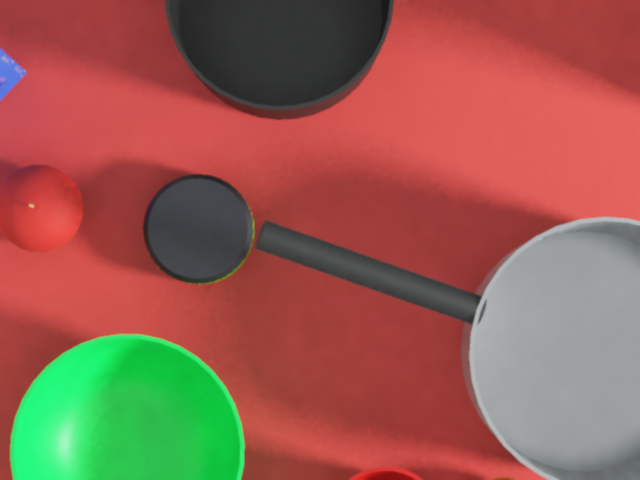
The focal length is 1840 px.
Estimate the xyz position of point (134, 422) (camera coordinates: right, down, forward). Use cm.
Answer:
(-14.5, 14.3, 144.1)

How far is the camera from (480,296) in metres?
1.342

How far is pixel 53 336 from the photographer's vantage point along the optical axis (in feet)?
4.747

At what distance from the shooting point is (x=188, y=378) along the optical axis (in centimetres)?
142.0

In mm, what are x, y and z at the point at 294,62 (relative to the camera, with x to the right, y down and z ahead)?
(-20, -140, 1452)

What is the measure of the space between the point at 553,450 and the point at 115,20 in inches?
19.03

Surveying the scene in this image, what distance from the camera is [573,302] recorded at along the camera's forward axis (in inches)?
56.90

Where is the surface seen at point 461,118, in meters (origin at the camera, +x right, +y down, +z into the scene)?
(0.112, -0.096, 1.454)

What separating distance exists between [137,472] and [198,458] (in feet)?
0.163

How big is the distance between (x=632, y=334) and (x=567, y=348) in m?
0.052

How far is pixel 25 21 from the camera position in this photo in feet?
4.777

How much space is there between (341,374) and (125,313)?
0.579 feet

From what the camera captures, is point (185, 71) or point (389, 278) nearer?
point (389, 278)

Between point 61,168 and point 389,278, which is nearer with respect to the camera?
point 389,278

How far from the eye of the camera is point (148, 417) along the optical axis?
1.441 meters

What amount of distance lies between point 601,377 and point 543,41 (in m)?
0.269

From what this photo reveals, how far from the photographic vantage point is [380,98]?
145.5 cm

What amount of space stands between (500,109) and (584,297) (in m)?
0.162

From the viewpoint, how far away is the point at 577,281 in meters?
1.446

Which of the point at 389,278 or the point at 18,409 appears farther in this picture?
the point at 18,409

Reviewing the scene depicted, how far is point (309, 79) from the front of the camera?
1451mm
